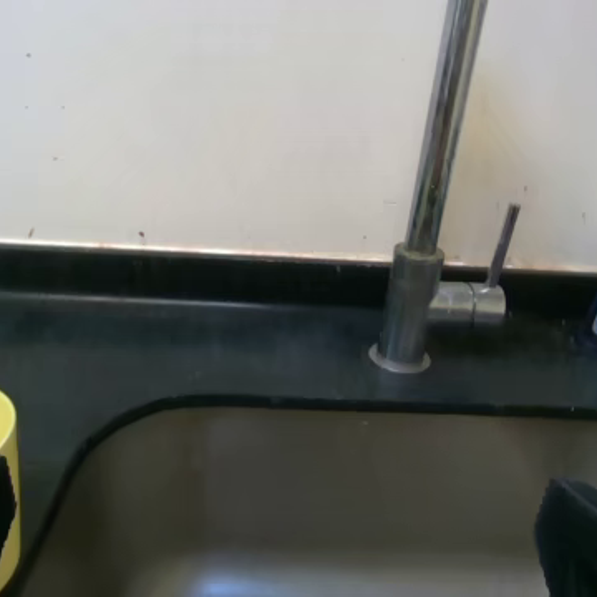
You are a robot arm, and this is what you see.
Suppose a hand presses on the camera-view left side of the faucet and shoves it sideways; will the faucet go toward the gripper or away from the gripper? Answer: Away from the gripper
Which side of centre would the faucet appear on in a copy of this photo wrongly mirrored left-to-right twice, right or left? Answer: Right
